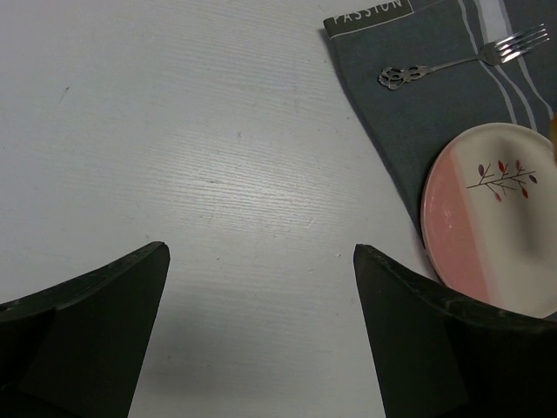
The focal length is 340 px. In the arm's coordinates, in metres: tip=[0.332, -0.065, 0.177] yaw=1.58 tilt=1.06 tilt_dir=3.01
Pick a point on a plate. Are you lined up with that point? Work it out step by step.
Plate: pixel (490, 202)
Where the gripper would land if it went straight down: (224, 258)
Gap right in the image ≈ 0.277 m
Gap up in the image ≈ 0.059 m
Image right, in the arm's axes = (cos(yaw), sin(yaw)) = (cos(1.58), sin(1.58)) = (-0.009, 1.000)
Image up, in the arm's axes = (-sin(yaw), cos(yaw)) = (-1.000, -0.009)
Move = gap right * image right + gap up * image up = 0.277 * (-0.009, 1.000) + 0.059 * (-1.000, -0.009) = (-0.061, 0.276) m
Target = tip + move = (0.332, -0.065) + (-0.061, 0.276) = (0.271, 0.211) m
Length of the move = sqrt((-0.061)^2 + 0.276^2) = 0.283 m
Lined up (within 0.02 m)? 0.283 >= 0.02, so no
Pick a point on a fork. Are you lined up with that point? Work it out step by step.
Fork: pixel (498, 52)
Where the gripper would land if it went straight down: (224, 258)
Gap right in the image ≈ 0.302 m
Gap up in the image ≈ 0.232 m
Image right, in the arm's axes = (cos(yaw), sin(yaw)) = (cos(1.58), sin(1.58)) = (-0.009, 1.000)
Image up, in the arm's axes = (-sin(yaw), cos(yaw)) = (-1.000, -0.009)
Move = gap right * image right + gap up * image up = 0.302 * (-0.009, 1.000) + 0.232 * (-1.000, -0.009) = (-0.235, 0.300) m
Target = tip + move = (0.332, -0.065) + (-0.235, 0.300) = (0.097, 0.235) m
Length of the move = sqrt((-0.235)^2 + 0.300^2) = 0.381 m
Lined up (within 0.02 m)? 0.381 >= 0.02, so no
